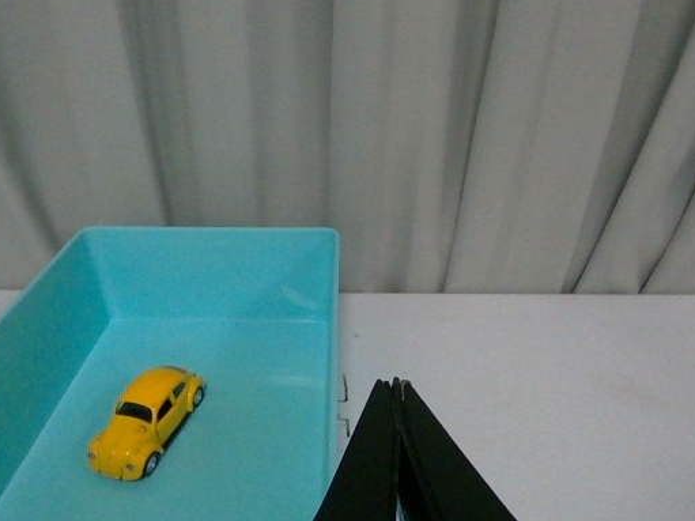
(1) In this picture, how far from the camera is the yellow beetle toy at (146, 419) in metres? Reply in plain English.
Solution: 0.383 meters.
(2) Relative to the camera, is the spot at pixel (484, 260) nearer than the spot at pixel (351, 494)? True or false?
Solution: False
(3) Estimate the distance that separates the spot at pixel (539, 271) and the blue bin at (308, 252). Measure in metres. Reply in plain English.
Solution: My estimate is 0.257 meters.
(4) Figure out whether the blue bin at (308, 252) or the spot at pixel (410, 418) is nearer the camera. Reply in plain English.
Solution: Looks like the spot at pixel (410, 418).
